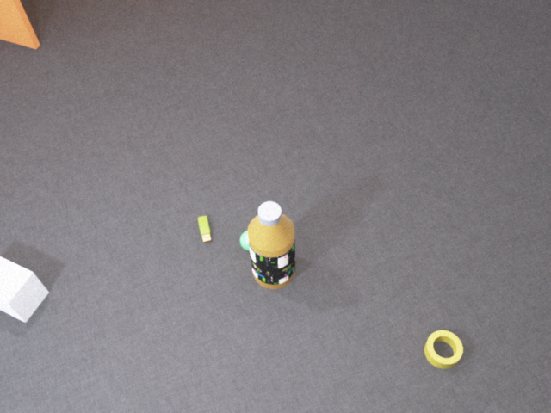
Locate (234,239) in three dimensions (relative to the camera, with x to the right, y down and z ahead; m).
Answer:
(-0.065, 0.053, 0.927)

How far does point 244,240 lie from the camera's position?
89.4cm

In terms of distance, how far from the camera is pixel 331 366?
2.640 ft

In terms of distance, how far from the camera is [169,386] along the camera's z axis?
79.7 cm

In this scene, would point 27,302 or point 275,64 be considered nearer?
point 27,302

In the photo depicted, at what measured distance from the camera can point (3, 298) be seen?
0.808m

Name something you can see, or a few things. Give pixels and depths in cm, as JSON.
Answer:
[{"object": "bottle", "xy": [272, 247], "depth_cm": 77.9}, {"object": "USB stick", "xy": [204, 229], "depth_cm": 92.8}]

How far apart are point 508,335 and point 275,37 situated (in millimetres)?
729

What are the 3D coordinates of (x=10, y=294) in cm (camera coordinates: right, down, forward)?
(-36.9, 12.3, 81.1)

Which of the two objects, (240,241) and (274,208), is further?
(240,241)

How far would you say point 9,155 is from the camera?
1043mm

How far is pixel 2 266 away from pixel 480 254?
712mm

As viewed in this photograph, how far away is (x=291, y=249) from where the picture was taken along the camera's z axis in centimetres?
80.8

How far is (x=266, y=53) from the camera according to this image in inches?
46.12

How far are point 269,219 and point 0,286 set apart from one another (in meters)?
0.396

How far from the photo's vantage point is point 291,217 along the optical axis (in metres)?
0.947

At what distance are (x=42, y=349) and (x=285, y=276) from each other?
363 mm

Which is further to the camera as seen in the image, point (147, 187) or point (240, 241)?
point (147, 187)
